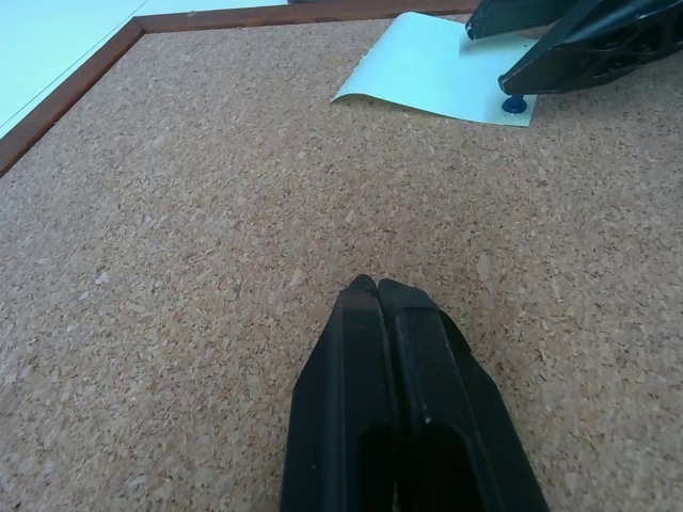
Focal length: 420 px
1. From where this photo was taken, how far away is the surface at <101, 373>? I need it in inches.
Somewhere near 4.2 in.
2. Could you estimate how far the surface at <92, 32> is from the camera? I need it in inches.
It's about 11.4 in away.
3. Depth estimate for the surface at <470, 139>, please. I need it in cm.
Approximately 13.8 cm.
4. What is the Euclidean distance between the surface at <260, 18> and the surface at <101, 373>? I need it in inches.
That's roughly 7.6 in.
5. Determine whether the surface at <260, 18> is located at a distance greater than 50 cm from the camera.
no
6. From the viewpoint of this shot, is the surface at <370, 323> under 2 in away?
no
